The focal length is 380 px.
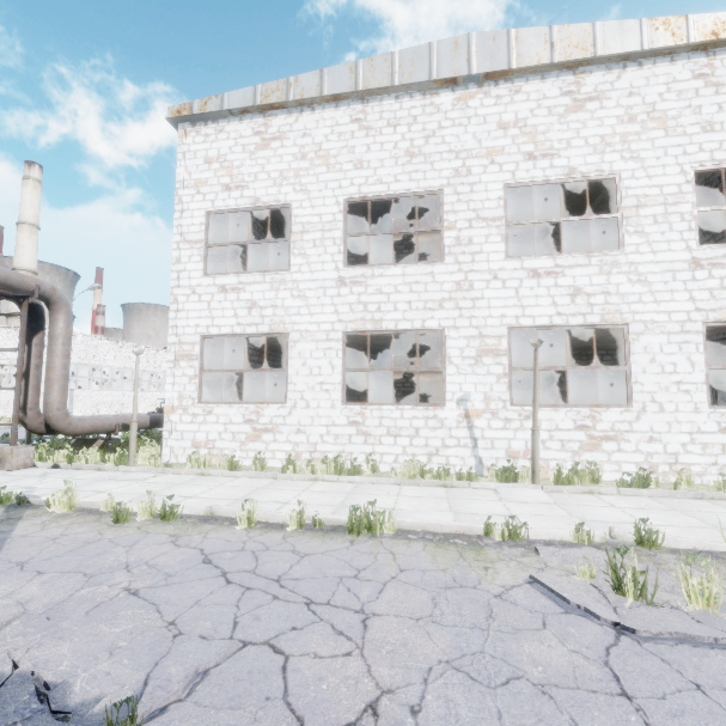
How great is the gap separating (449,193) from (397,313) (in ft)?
12.2

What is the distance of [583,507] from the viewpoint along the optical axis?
23.2 feet

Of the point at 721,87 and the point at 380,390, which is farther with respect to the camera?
the point at 380,390

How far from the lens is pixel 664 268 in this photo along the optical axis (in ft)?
32.2

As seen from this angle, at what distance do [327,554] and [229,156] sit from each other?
1228 centimetres

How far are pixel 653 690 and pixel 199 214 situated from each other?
45.4ft

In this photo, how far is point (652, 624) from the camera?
10.7 ft

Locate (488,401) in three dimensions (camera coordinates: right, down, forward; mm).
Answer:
(3305, 1017, 10172)

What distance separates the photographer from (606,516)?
21.6 feet

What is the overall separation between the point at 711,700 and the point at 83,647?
4376 millimetres

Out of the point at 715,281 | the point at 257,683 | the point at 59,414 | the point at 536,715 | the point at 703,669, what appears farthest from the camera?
the point at 59,414

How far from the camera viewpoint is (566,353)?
1872 centimetres

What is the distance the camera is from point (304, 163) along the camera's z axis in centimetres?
1173

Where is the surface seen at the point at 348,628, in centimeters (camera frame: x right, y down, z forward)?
(-13, 225, 321)

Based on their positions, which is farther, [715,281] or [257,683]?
[715,281]

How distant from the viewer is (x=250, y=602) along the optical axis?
11.8ft

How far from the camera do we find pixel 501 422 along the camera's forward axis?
10.1 m

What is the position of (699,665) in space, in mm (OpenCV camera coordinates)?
(2470, 2228, 2845)

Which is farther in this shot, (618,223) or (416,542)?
(618,223)

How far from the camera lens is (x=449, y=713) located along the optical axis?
2.35 m

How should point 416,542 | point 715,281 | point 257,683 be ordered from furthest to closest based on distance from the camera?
point 715,281, point 416,542, point 257,683

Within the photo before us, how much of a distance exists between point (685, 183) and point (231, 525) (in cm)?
1305

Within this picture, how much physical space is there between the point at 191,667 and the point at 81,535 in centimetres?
384
